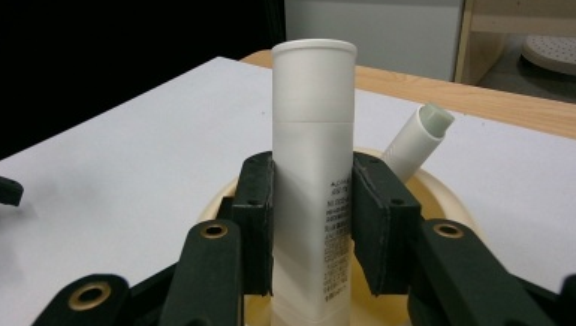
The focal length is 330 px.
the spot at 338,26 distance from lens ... 1532 mm
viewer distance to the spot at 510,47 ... 1722 mm
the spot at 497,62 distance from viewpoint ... 1643 mm
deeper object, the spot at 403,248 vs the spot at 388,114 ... the spot at 388,114
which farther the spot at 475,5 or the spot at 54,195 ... the spot at 475,5
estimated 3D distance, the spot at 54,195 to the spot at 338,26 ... 1469 mm
